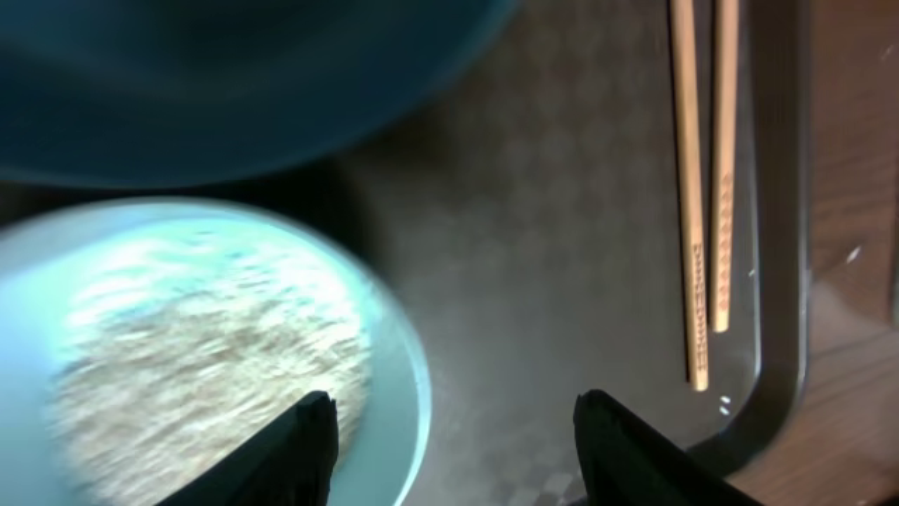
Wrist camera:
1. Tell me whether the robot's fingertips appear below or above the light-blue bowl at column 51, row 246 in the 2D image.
below
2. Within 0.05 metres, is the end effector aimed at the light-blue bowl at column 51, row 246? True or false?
false
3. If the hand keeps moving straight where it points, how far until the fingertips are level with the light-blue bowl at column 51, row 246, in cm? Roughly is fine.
4 centimetres
